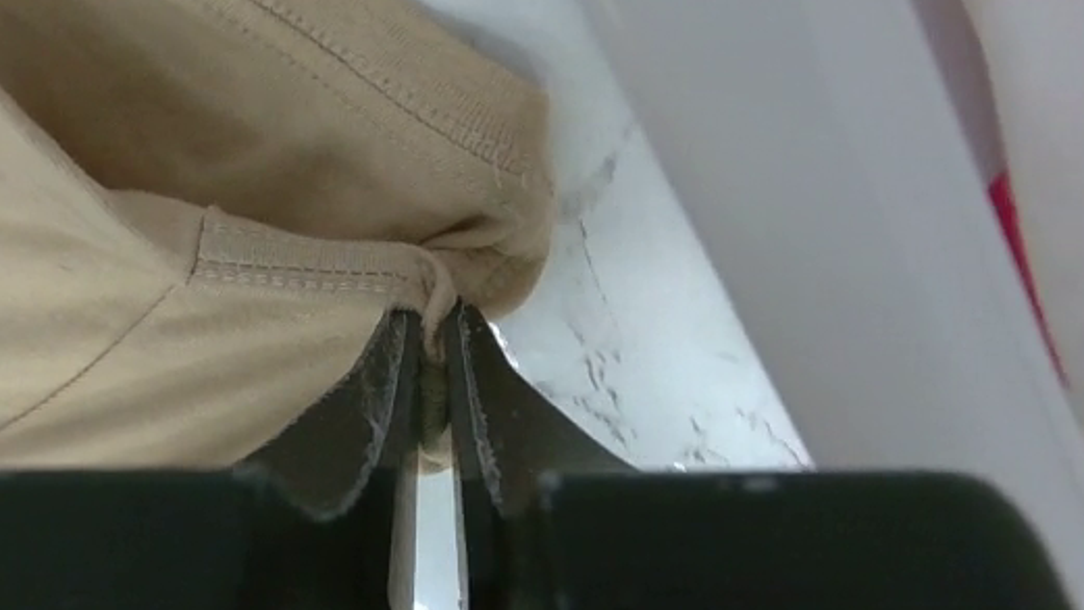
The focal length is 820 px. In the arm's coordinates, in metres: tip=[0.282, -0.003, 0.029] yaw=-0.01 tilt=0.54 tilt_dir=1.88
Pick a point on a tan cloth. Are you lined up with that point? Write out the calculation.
Tan cloth: pixel (127, 153)
Going straight down, the gripper lands at: (435, 321)
Gap right in the picture ~ -0.066 m
Gap up in the picture ~ 0.024 m
Picture right, in the arm's axes = (cos(yaw), sin(yaw)) = (cos(-0.01), sin(-0.01)) = (1.000, -0.010)
Picture up, in the arm's axes = (-sin(yaw), cos(yaw)) = (0.010, 1.000)
Move = gap right * picture right + gap up * picture up = -0.066 * (1.000, -0.010) + 0.024 * (0.010, 1.000) = (-0.066, 0.025) m
Target = tip + move = (0.282, -0.003) + (-0.066, 0.025) = (0.216, 0.022) m
Length of the move = sqrt((-0.066)**2 + 0.025**2) = 0.071 m
Lined up (within 0.02 m)? 0.071 >= 0.02, so no
